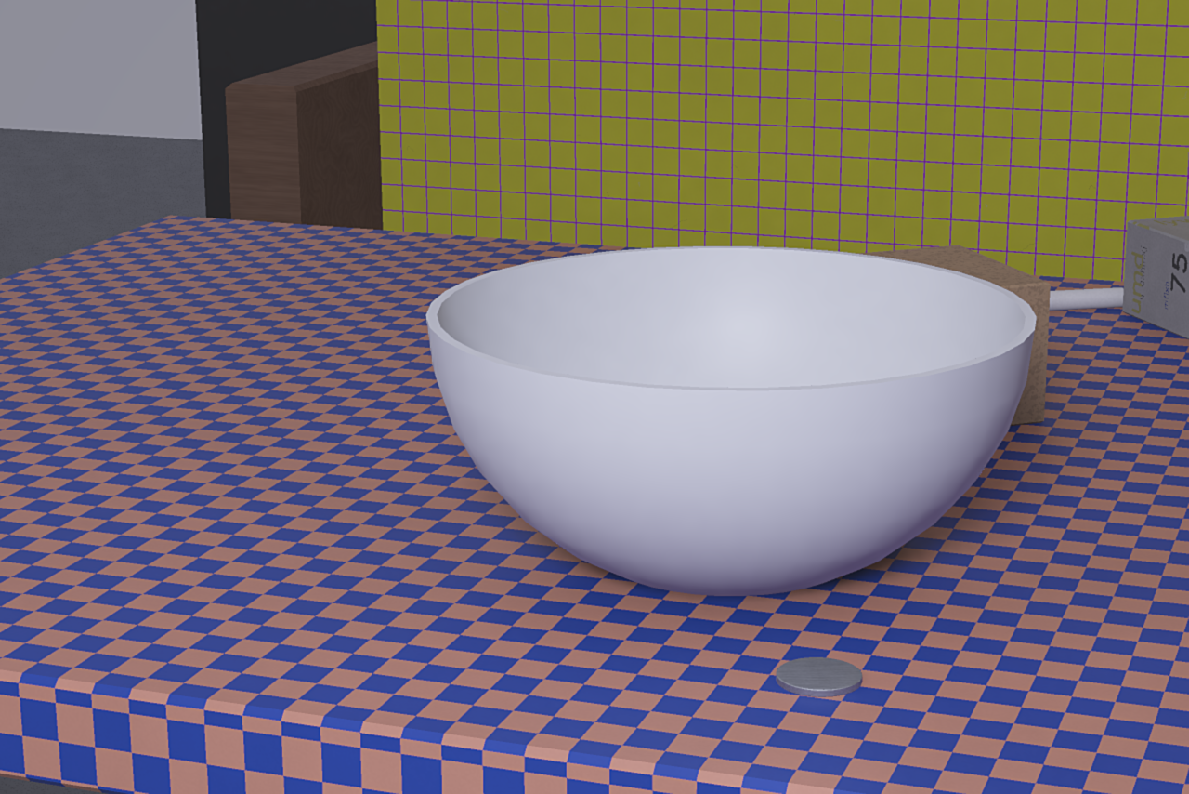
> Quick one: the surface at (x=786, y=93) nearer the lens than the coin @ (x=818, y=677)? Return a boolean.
False
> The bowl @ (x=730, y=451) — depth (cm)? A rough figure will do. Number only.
60
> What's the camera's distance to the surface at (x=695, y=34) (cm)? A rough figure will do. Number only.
135
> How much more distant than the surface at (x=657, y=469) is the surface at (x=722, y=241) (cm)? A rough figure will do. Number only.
77
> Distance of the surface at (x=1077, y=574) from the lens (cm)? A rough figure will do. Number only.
67
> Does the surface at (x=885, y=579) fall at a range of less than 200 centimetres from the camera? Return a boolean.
True
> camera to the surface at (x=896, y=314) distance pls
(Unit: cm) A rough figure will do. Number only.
73
